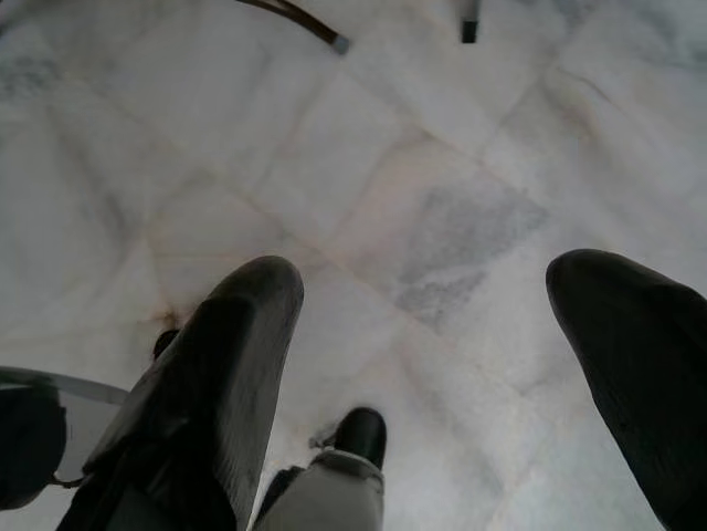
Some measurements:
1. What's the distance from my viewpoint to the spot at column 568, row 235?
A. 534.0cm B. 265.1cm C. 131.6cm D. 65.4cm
D.
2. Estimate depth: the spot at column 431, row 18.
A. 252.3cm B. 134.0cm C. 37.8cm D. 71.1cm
D.
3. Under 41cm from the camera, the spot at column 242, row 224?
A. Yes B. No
B.
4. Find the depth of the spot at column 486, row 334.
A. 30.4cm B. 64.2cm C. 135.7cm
B.
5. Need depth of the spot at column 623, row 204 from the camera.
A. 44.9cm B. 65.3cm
B.
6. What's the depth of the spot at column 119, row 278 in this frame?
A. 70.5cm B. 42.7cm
A.
